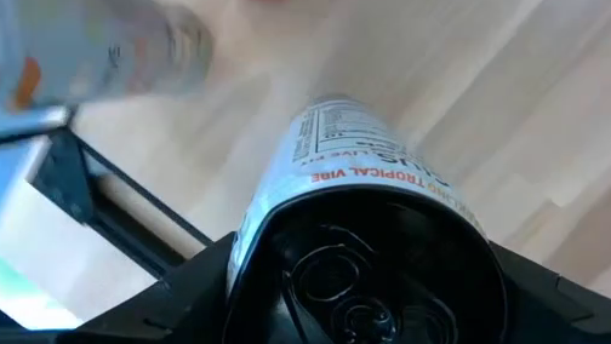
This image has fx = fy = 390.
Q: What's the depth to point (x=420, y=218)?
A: Roughly 7.2 cm.
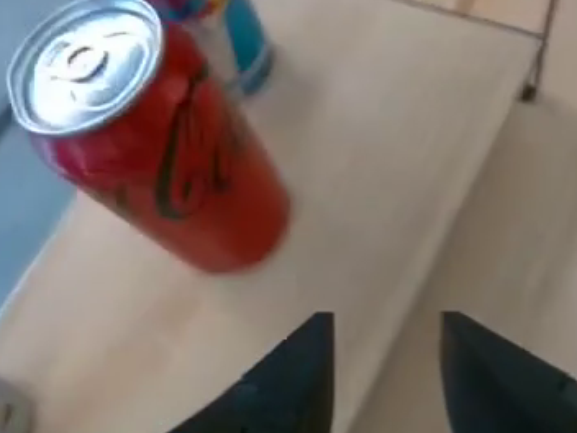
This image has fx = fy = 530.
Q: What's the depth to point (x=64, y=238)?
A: Roughly 31.1 cm.
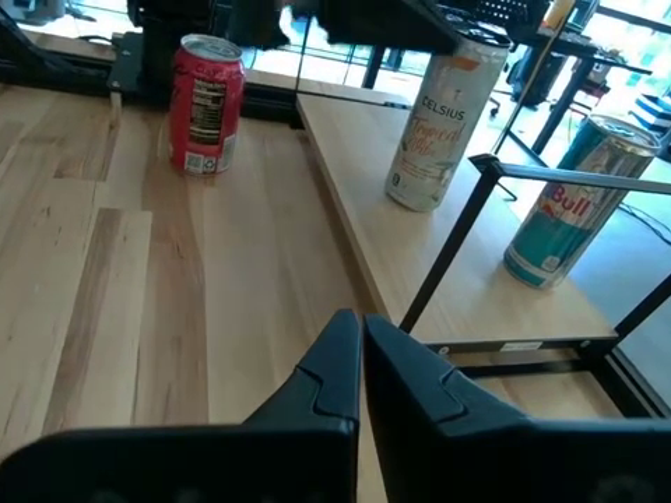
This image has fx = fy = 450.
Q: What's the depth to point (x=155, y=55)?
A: Roughly 52.5 cm.
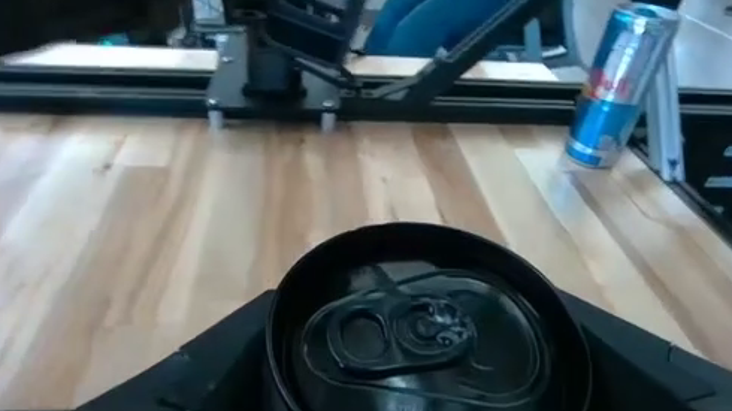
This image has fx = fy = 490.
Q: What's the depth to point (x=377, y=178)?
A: Roughly 41.7 cm.
